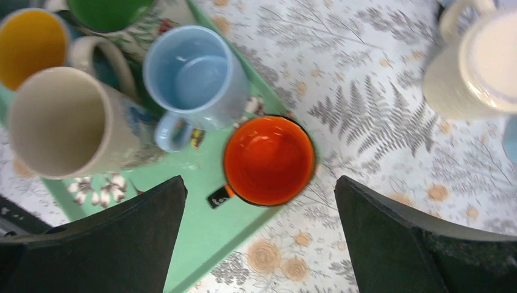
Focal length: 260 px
(1) Estimate the width of the orange mug seen at (270,152): is it above 6.6 centimetres?
Solution: yes
(2) Relative to the orange mug seen at (270,152), is the light blue mug seen at (196,82) up or down in the image?
Solution: up
(3) Compared with the orange mug seen at (270,152), is the green tray seen at (216,230) down or up in the picture?
Solution: down
